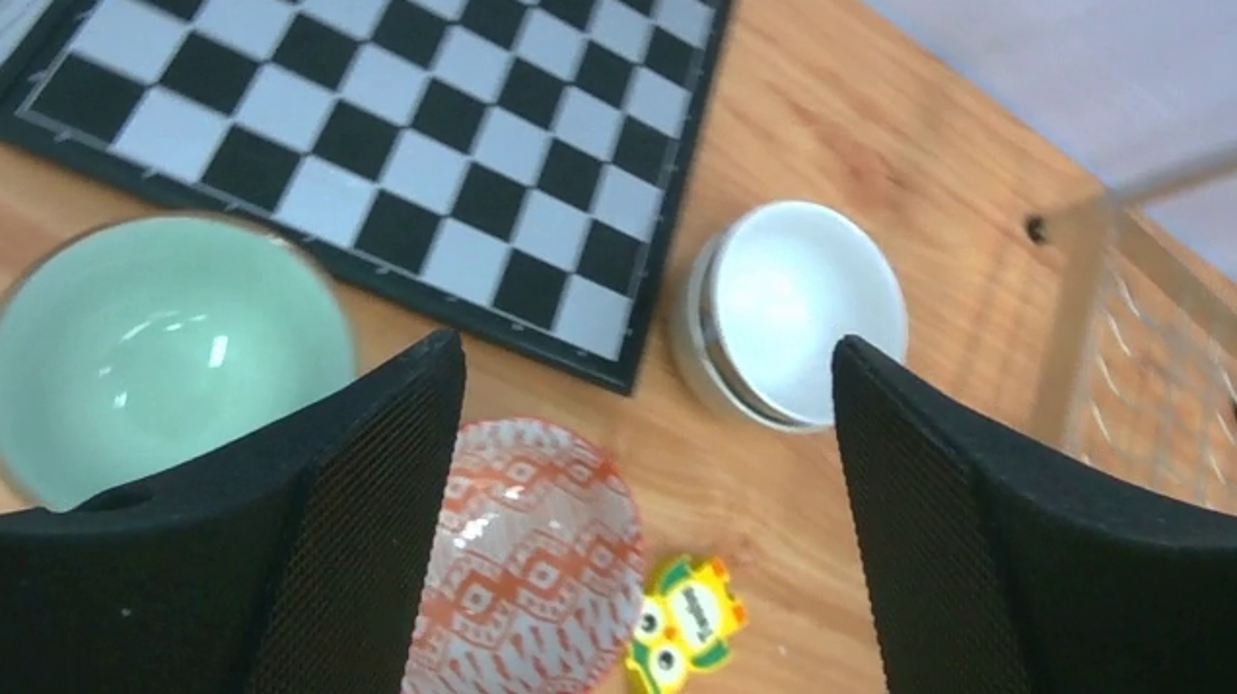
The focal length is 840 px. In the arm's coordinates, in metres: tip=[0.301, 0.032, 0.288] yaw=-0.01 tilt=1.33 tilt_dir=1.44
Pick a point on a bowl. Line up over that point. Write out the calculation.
Bowl: pixel (168, 341)
Spot straight below the gripper: (374, 506)
Offset right in the image ≈ -0.091 m
Offset up in the image ≈ 0.050 m
Image right, in the arm's axes = (cos(yaw), sin(yaw)) = (cos(-0.01), sin(-0.01)) = (1.000, -0.010)
Image up, in the arm's axes = (-sin(yaw), cos(yaw)) = (0.010, 1.000)
Move = offset right × image right + offset up × image up = -0.091 × (1.000, -0.010) + 0.050 × (0.010, 1.000) = (-0.090, 0.051) m
Target = tip + move = (0.301, 0.032) + (-0.090, 0.051) = (0.211, 0.083) m
Distance to move = √((-0.090)² + 0.051²) = 0.103 m
Lined up before moving (within 0.02 m)? 0.103 ≥ 0.02, so no
